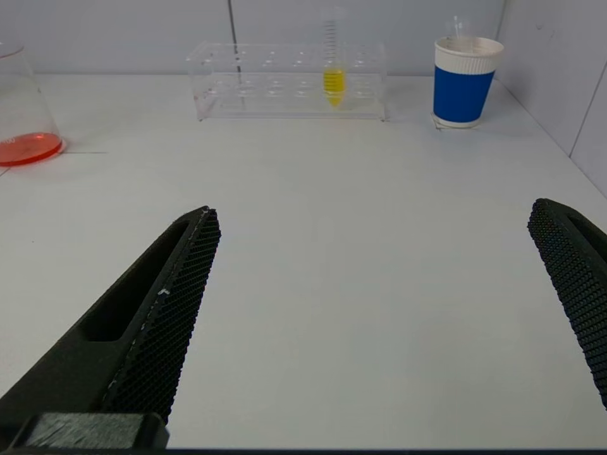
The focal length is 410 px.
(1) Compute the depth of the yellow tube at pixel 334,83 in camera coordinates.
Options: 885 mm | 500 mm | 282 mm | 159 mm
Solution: 500 mm
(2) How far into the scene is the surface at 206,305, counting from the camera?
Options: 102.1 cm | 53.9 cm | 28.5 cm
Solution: 28.5 cm
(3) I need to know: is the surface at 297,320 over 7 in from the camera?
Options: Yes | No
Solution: Yes
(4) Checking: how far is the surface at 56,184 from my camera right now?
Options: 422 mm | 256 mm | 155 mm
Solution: 422 mm
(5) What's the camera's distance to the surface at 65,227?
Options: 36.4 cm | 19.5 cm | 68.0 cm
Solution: 36.4 cm
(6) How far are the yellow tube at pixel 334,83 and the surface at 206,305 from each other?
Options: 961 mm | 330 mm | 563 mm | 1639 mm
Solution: 330 mm
